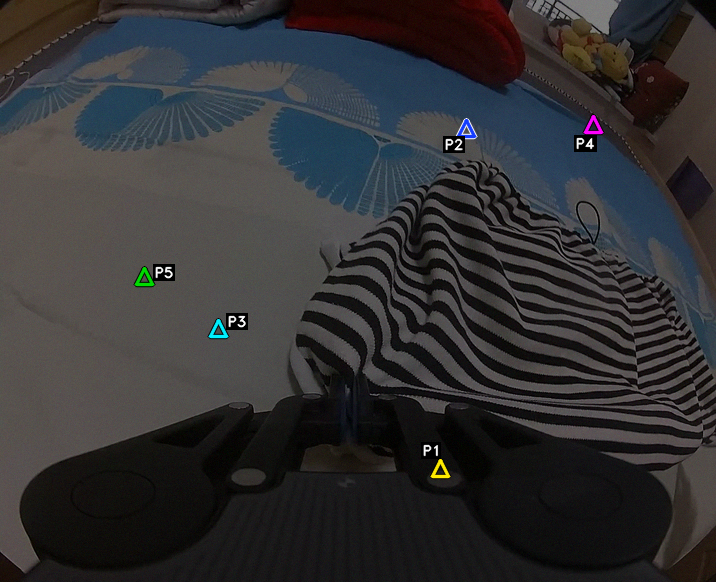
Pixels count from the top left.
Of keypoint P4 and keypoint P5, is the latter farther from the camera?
no
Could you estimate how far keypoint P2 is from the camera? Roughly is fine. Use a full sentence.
Along the camera's viewing axis, keypoint P2 is 473 mm out.
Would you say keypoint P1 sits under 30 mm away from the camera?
no
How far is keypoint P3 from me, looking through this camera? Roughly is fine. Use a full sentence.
Measured from the camera, keypoint P3 is 217 mm away.
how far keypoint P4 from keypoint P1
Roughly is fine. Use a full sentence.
The 3D distance between keypoint P4 and keypoint P1 comes to 1378 mm.
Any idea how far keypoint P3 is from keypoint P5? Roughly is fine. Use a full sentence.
Measured in 3D, the distance from keypoint P3 to keypoint P5 is 76 mm.
